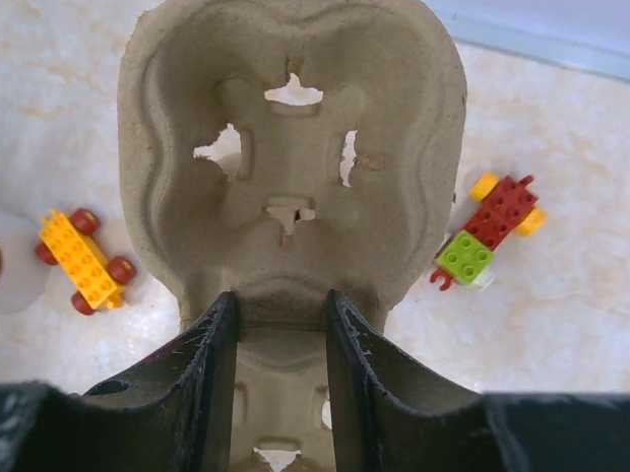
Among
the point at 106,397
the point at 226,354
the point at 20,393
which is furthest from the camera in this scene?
the point at 226,354

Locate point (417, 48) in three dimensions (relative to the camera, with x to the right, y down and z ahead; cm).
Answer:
(3.1, -5.7, 13.5)

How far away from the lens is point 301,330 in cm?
14.8

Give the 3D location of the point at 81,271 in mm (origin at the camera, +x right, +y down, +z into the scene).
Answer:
(-221, 34, 405)

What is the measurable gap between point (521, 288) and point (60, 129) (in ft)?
1.591

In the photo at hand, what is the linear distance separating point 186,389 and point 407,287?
93 millimetres

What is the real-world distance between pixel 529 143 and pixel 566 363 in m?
0.196

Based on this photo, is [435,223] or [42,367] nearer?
[435,223]

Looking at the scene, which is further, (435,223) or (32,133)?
(32,133)

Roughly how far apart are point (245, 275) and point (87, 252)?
0.322m

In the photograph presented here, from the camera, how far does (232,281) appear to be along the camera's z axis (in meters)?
0.149

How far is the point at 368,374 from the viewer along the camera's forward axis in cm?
8.0

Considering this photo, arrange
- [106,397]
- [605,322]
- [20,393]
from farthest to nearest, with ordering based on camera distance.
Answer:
[605,322]
[106,397]
[20,393]

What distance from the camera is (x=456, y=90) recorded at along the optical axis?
0.446 ft

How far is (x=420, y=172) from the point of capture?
14.2 centimetres

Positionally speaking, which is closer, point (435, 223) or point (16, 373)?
point (435, 223)

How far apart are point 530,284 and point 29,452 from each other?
41.8cm

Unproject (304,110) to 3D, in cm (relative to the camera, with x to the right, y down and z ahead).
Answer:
(-0.4, -4.9, 17.2)

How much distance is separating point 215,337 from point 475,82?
39.8 centimetres

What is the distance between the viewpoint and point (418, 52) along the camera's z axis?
13.6cm

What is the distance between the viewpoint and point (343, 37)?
0.139 m

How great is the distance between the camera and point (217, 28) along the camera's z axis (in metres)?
0.132

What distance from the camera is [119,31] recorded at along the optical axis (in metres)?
0.462
